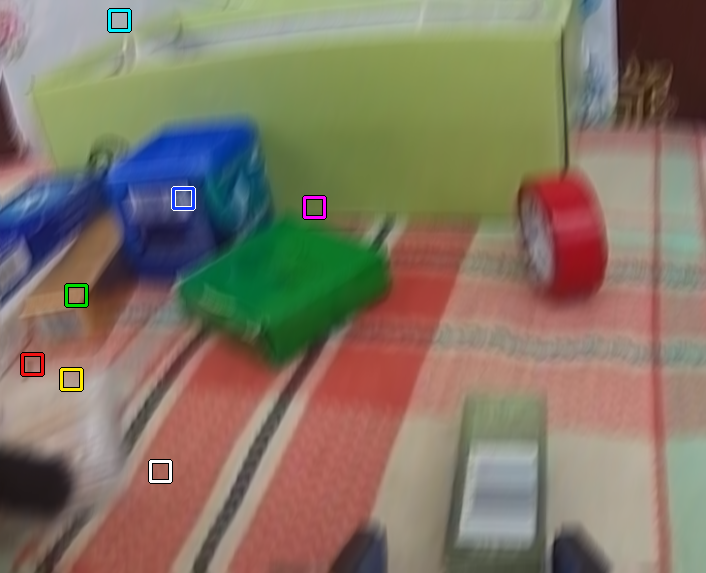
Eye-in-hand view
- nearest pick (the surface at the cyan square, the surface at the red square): the surface at the red square
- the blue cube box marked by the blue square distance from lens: 30 cm
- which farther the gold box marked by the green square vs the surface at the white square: the gold box marked by the green square
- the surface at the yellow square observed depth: 27 cm
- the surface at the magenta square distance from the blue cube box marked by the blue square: 7 cm
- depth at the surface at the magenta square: 35 cm
